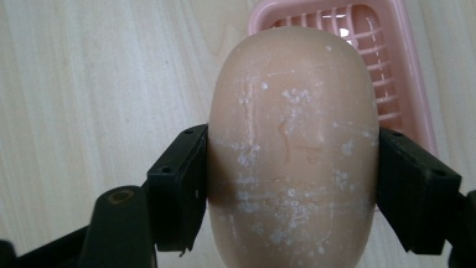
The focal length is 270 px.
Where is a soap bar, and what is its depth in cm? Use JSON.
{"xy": [293, 155], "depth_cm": 6.7}
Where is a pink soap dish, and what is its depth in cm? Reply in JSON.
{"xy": [352, 8], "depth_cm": 14.1}
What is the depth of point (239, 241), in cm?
7.2
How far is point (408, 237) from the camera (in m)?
0.07
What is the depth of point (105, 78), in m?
0.17
